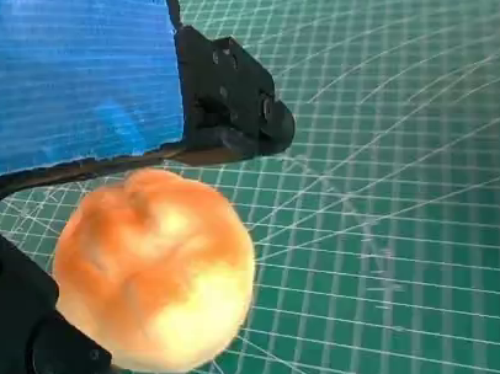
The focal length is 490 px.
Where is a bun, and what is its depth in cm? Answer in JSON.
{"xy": [155, 271], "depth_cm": 15.4}
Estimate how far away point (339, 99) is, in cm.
23.8
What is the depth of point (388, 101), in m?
0.229
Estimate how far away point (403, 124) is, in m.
0.219
